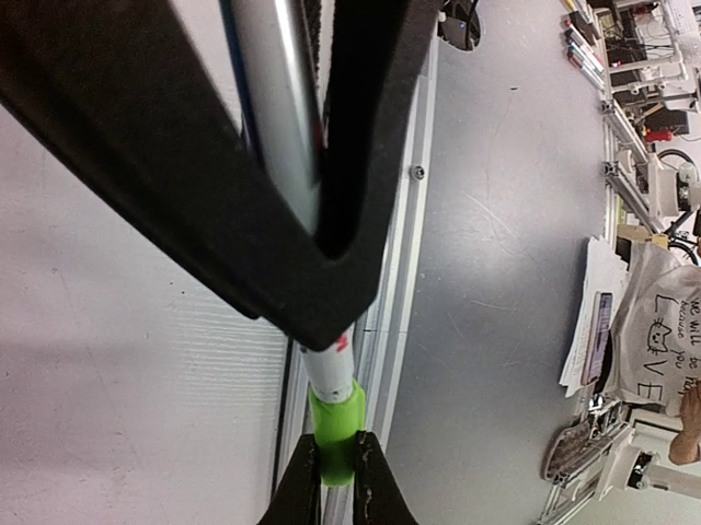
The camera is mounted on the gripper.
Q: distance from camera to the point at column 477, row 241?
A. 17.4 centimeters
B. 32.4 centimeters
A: B
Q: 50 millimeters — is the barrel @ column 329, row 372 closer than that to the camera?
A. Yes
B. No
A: B
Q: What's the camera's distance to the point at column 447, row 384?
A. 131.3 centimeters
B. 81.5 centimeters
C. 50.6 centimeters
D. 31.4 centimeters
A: D
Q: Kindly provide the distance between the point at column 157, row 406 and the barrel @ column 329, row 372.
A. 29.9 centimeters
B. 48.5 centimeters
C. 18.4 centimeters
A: C
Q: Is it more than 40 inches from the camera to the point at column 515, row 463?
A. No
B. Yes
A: A
